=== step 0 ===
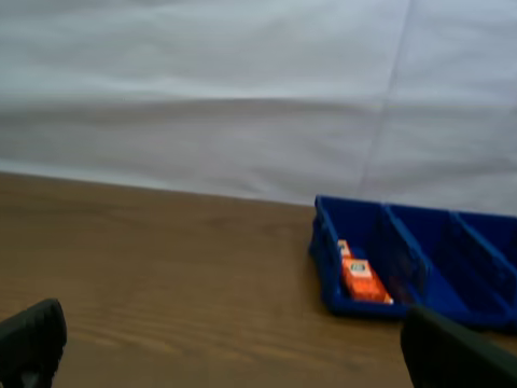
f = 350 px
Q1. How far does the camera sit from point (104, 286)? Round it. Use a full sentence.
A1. Point (104, 286) is at a depth of 40 centimeters.

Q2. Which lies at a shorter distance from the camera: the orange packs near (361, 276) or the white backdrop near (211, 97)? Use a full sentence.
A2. Out of the orange packs near (361, 276) and the white backdrop near (211, 97), closest to the camera is the orange packs.

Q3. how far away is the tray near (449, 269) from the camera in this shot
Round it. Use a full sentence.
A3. Along the camera's viewing axis, the tray near (449, 269) is 50 centimeters out.

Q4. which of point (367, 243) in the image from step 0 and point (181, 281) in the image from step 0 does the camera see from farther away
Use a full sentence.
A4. Of the two, point (367, 243) in the image from step 0 and point (181, 281) in the image from step 0, the farther is point (367, 243) in the image from step 0.

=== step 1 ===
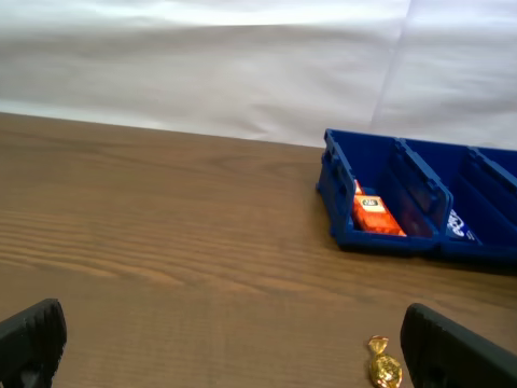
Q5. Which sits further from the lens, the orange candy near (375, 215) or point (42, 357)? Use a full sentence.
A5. Seen from the camera, of point (42, 357) and the orange candy near (375, 215) the further one is the orange candy near (375, 215).

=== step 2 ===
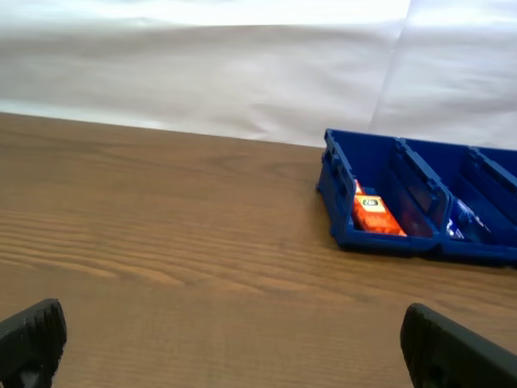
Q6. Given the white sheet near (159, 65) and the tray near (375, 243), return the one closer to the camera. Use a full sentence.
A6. Looking at the white sheet near (159, 65) and the tray near (375, 243), what sits nearer the lens is the tray.

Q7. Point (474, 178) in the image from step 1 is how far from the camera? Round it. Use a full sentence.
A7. The estimated depth of point (474, 178) in the image from step 1 from the camera is 47 centimeters.

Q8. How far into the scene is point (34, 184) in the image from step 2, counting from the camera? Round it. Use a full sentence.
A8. By my estimate, point (34, 184) in the image from step 2 is 41 centimeters from the camera.

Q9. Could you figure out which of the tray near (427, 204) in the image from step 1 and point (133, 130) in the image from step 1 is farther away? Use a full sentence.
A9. Of the tray near (427, 204) in the image from step 1 and point (133, 130) in the image from step 1, the more remote from the camera is point (133, 130) in the image from step 1.

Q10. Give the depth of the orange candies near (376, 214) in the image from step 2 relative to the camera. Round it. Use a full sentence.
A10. The camera is separated from the orange candies near (376, 214) in the image from step 2 by 40 centimeters.

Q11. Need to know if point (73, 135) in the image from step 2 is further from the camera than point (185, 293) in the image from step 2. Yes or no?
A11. yes

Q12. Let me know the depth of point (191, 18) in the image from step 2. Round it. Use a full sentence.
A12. The camera is separated from point (191, 18) in the image from step 2 by 51 centimeters.

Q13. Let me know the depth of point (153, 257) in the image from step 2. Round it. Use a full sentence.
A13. The range from the camera to point (153, 257) in the image from step 2 is 34 centimeters.

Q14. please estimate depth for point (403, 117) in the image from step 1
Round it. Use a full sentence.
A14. In camera coordinates, point (403, 117) in the image from step 1 has a depth of 59 centimeters.

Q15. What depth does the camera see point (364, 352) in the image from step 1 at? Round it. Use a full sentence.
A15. Looking through the camera, point (364, 352) in the image from step 1 is about 29 centimeters away.

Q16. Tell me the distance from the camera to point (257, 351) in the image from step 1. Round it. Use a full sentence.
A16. By my estimate, point (257, 351) in the image from step 1 is 27 centimeters from the camera.

